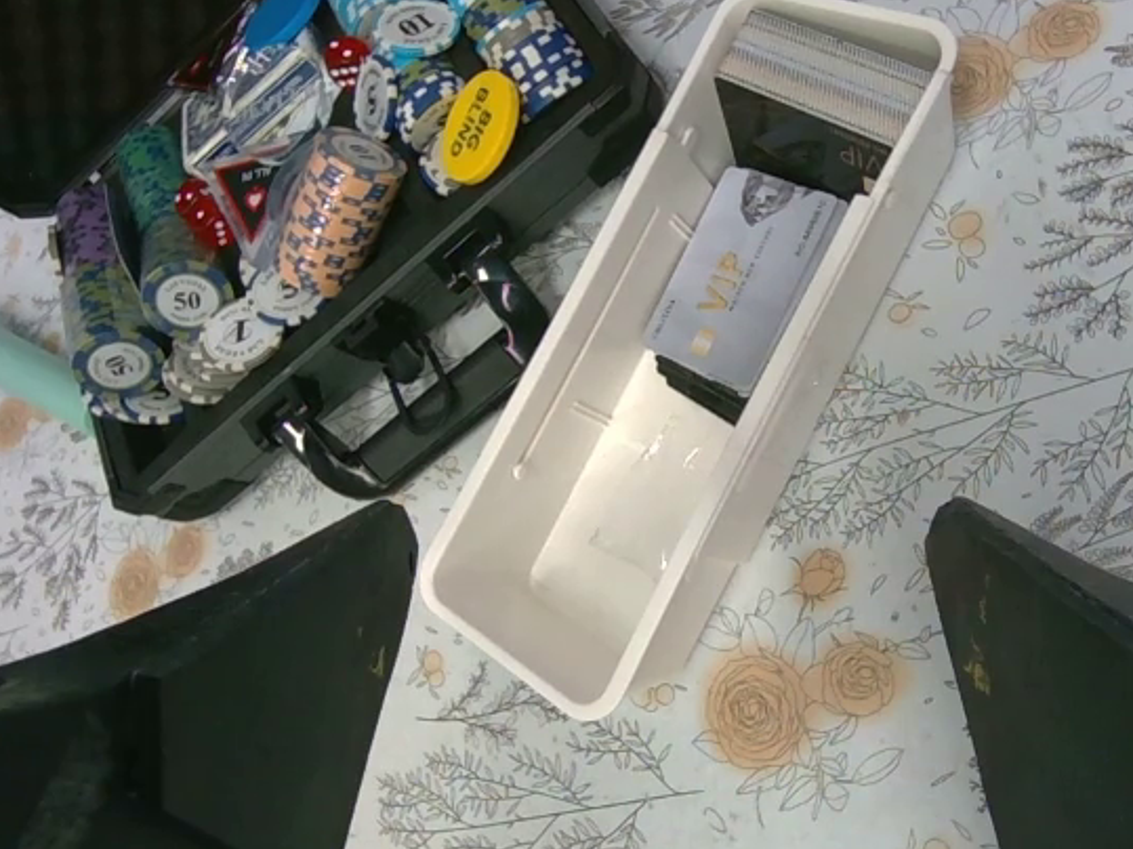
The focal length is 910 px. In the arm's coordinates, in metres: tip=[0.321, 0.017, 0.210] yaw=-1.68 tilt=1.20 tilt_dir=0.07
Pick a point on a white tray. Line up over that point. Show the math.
White tray: pixel (595, 543)
Going straight down, the gripper lands at: (914, 605)
Error right in the picture ≈ -0.130 m
Error up in the picture ≈ 0.030 m
Picture right, in the arm's axes = (cos(yaw), sin(yaw)) = (cos(-1.68), sin(-1.68)) = (-0.109, -0.994)
Picture up, in the arm's axes = (-sin(yaw), cos(yaw)) = (0.994, -0.109)
Move = error right × picture right + error up × picture up = -0.130 × (-0.109, -0.994) + 0.030 × (0.994, -0.109) = (0.044, 0.126) m
Target = tip + move = (0.321, 0.017) + (0.044, 0.126) = (0.365, 0.143) m
Length of the move = √(0.044² + 0.126²) = 0.133 m
Lined up to begin with (within 0.02 m)? 0.133 ≥ 0.02, so no
